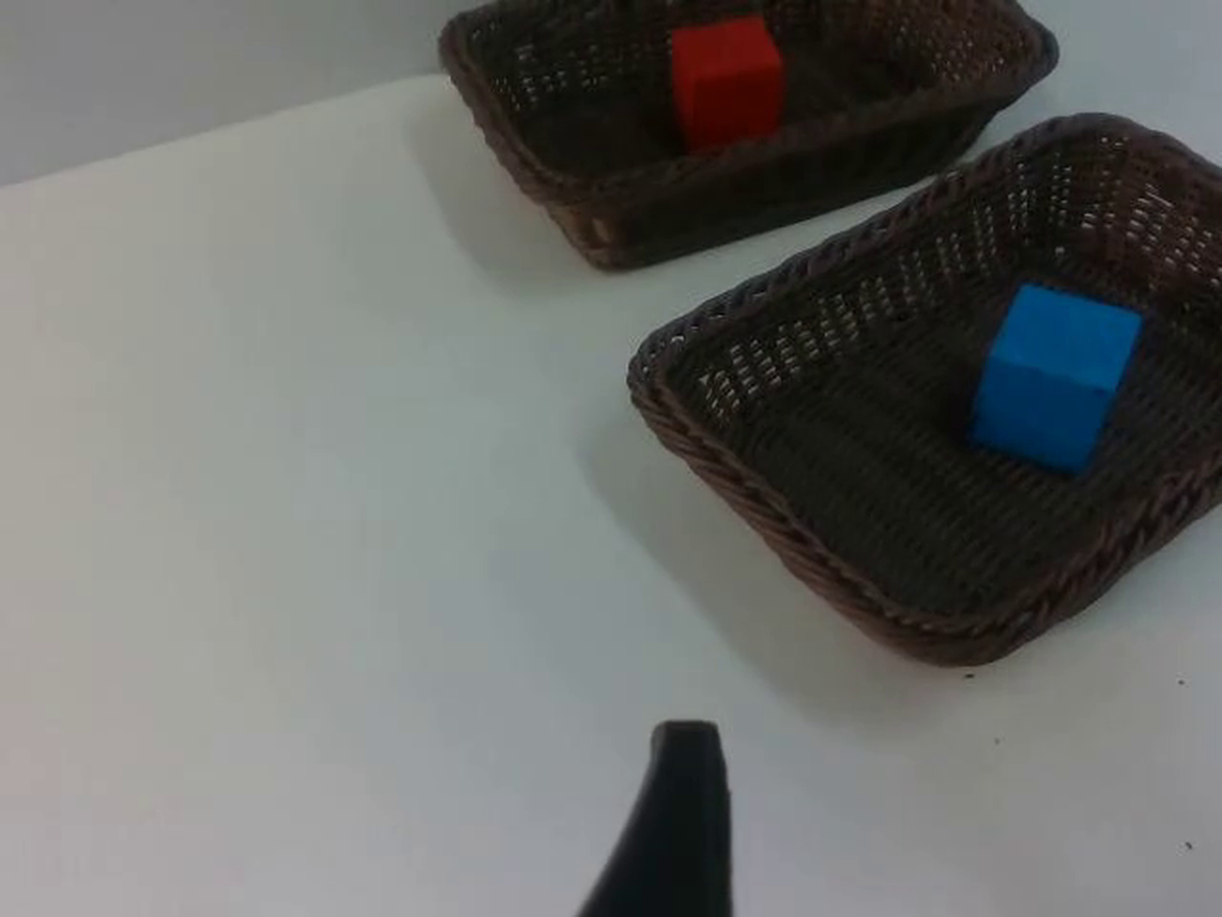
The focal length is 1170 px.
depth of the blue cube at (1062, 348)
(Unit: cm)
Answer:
I'd estimate 46.7 cm.
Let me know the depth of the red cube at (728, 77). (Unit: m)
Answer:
0.600 m or so.
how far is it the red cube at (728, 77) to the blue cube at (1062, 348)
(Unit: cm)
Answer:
~23.6 cm
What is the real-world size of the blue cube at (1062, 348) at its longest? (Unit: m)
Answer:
Probably 0.070 m.
